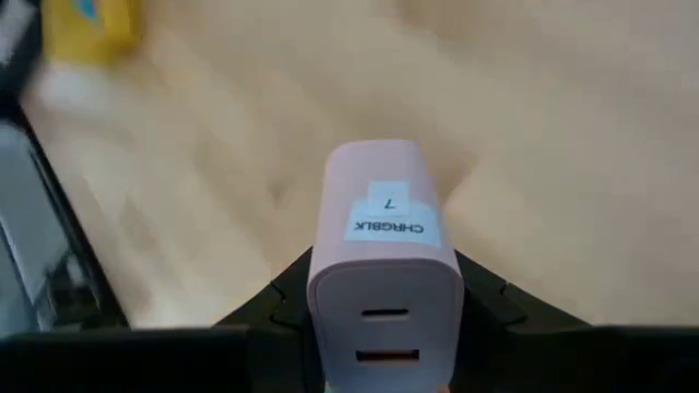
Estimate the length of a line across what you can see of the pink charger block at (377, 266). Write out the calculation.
Real size ≈ 2.7 cm
Endpoints: (310, 266), (459, 266)
Size in the image = 459 - 310 = 149 px
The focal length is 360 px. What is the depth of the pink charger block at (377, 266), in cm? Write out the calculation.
Depth = focal length · real size / size in the image = 360 · 2.7 / 149 = 6.5 cm
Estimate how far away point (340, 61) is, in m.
0.325
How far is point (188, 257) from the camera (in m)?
0.376
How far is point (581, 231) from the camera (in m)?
0.221
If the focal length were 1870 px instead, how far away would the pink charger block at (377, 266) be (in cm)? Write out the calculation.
Depth = focal length · real size / size in the image = 1870 · 2.7 / 149 = 33.9 cm
